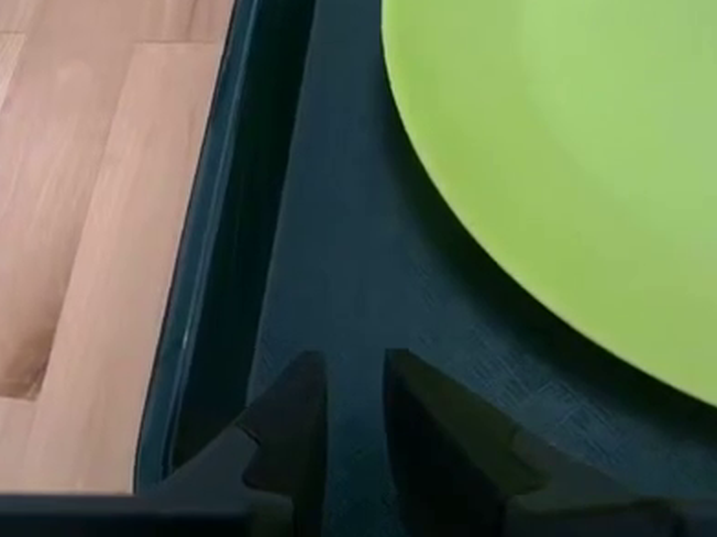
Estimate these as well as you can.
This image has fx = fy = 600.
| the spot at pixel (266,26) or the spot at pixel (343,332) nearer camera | the spot at pixel (343,332) |
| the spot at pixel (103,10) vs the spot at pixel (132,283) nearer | the spot at pixel (132,283) |
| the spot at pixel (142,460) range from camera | 14 centimeters |
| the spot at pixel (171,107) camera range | 19 centimeters |
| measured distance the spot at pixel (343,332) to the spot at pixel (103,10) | 15 centimeters |
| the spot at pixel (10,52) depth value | 21 centimeters |
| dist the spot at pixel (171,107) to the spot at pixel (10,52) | 7 centimeters |
